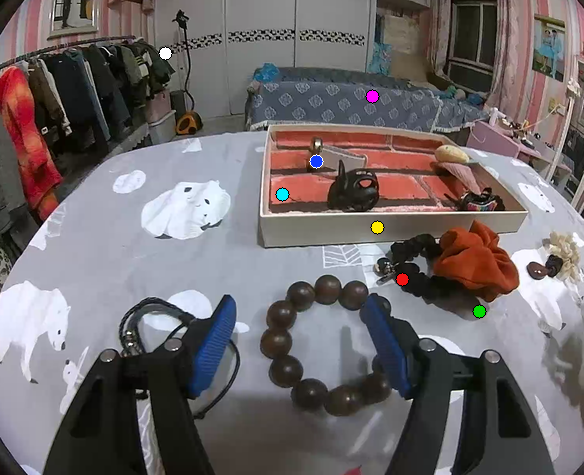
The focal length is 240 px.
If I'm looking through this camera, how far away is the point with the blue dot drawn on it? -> 11.6 in.
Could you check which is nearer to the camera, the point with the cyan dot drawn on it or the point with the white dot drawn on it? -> Should be the point with the cyan dot drawn on it.
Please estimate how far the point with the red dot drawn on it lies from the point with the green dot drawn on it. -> Roughly 3.1 in.
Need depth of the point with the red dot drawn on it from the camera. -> Roughly 6.6 in from the viewpoint.
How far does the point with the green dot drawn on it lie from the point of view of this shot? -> 5.8 in from the camera.
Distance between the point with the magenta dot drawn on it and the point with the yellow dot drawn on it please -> ~56.3 in
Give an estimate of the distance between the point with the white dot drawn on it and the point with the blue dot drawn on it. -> approx 138.9 in
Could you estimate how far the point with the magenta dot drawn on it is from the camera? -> Somewhere near 49.2 in.
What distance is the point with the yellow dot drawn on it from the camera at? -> 7.7 in or so.
